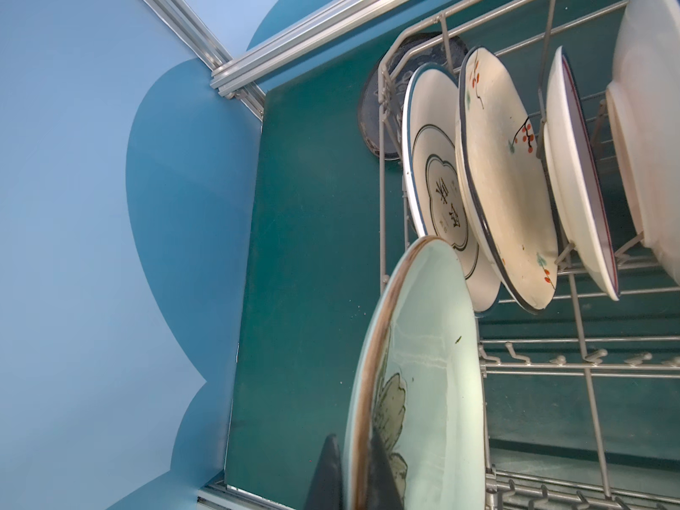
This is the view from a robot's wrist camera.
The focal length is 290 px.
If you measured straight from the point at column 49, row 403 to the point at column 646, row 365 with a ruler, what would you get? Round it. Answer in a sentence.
Taking depth into account, the point at column 49, row 403 and the point at column 646, row 365 are 62 cm apart.

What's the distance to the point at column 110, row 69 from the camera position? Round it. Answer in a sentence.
The camera sees the point at column 110, row 69 at a depth of 44 cm.

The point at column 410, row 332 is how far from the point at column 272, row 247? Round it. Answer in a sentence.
distance from the point at column 272, row 247 to the point at column 410, row 332 is roughly 41 cm

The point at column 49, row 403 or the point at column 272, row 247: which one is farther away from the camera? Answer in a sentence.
Of the point at column 49, row 403 and the point at column 272, row 247, the more remote from the camera is the point at column 272, row 247.

